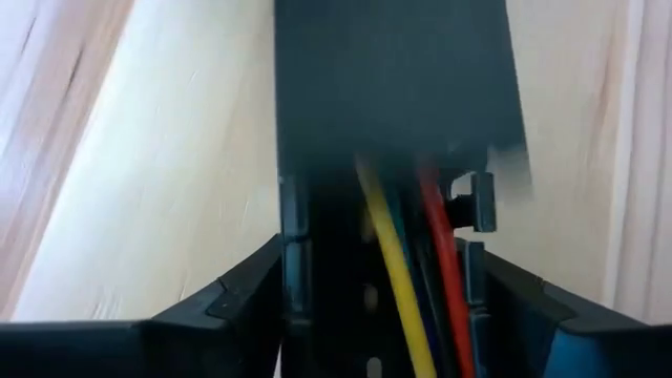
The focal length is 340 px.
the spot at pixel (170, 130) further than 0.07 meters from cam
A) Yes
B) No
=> A)
